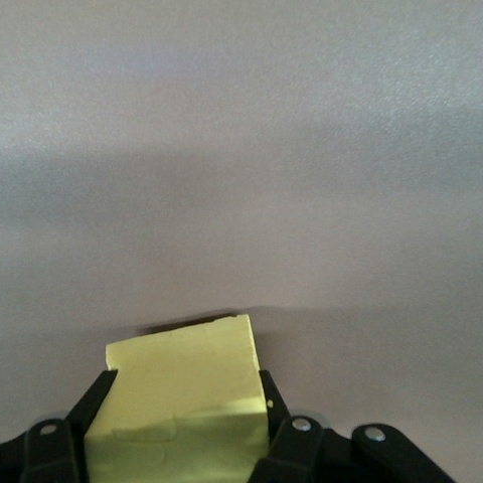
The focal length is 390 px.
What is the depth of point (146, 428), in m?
0.118
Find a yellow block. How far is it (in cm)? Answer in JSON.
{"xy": [181, 417], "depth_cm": 11.9}
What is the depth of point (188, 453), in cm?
12.0
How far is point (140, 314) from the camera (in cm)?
18.6
